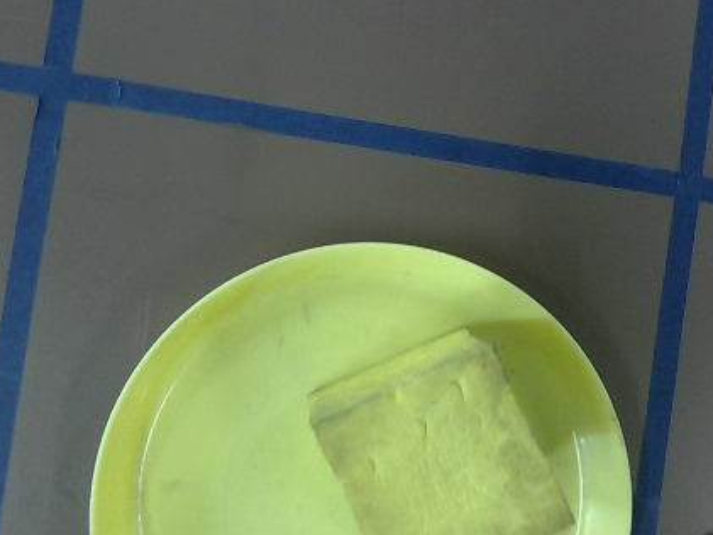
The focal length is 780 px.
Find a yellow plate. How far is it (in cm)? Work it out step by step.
Location: (210, 456)
Endpoints: (97, 457), (625, 457)
Apparent size = 625 - 97 = 528 px
True size ≈ 18.3 cm
Distance = focal length × true size / apparent size = 780 × 18.3 / 528 = 27.0 cm
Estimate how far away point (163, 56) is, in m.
0.281
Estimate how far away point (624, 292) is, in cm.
29.8
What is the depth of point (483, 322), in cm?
28.2
